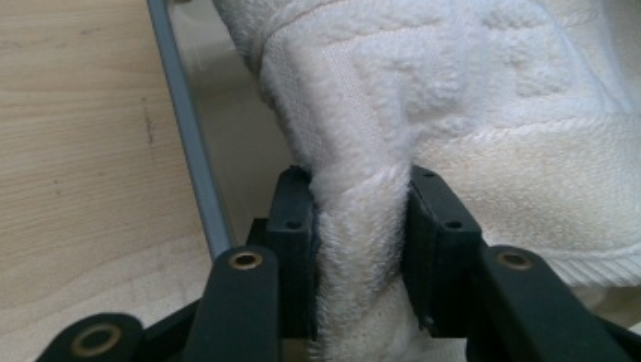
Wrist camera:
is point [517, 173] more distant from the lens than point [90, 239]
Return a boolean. false
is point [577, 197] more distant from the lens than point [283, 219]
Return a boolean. true
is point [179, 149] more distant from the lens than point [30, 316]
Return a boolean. true
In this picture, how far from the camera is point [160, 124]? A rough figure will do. roughly 0.20 metres
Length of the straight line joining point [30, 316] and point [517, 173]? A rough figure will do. roughly 0.18 metres
